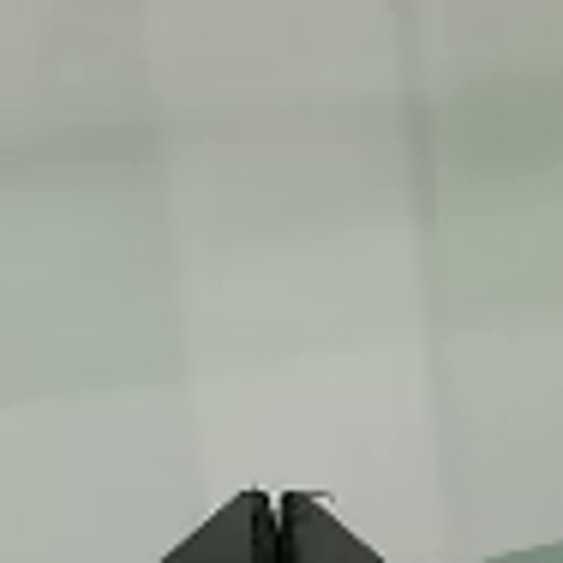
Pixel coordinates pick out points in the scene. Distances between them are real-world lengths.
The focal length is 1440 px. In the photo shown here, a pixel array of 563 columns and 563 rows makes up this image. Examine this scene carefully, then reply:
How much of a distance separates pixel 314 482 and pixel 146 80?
0.07 m

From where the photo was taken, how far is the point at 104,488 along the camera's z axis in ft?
0.68

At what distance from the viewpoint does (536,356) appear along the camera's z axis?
228 mm

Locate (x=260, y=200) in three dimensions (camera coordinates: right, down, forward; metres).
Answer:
(-0.003, -0.012, 0.211)

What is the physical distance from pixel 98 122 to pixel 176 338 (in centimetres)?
3.3

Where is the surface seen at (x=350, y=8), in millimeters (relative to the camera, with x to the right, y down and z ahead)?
(10, -40, 213)

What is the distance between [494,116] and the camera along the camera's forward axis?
22.2 cm

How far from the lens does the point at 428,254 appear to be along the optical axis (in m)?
0.22

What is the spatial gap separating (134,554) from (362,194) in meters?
0.06

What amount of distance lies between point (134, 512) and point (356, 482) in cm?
3.5

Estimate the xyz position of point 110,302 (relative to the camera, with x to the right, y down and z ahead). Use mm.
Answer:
(-24, 3, 205)

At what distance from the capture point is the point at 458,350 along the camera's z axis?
0.22 metres

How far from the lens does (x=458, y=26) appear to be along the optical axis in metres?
0.22

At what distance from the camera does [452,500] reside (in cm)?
22.6

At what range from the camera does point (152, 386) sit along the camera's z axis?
0.21 m

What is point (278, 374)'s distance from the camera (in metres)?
0.21

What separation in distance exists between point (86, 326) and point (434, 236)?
55 millimetres
